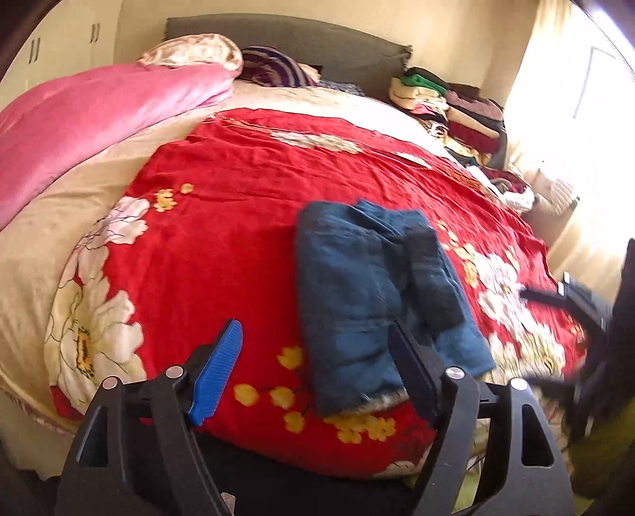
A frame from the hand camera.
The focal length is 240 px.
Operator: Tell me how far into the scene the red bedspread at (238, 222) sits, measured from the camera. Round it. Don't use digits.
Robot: Twenty-six centimetres.
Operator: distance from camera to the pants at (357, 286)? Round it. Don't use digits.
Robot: Nineteen centimetres.
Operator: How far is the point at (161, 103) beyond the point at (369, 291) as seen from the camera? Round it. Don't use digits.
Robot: Twenty-six centimetres.
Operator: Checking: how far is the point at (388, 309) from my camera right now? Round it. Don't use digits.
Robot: Eighteen centimetres.
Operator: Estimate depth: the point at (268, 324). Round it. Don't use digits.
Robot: Nineteen centimetres.
